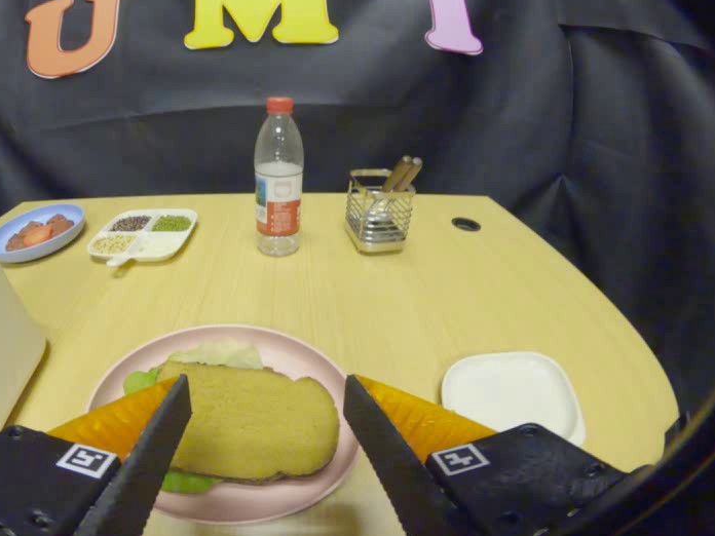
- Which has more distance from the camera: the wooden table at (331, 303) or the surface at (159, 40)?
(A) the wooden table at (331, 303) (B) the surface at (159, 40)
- (B) the surface at (159, 40)
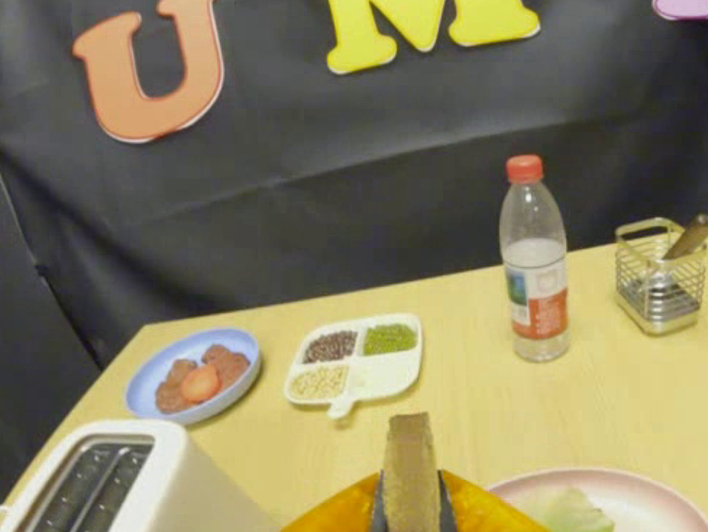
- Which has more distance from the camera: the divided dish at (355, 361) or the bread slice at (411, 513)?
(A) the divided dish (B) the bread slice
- (A) the divided dish
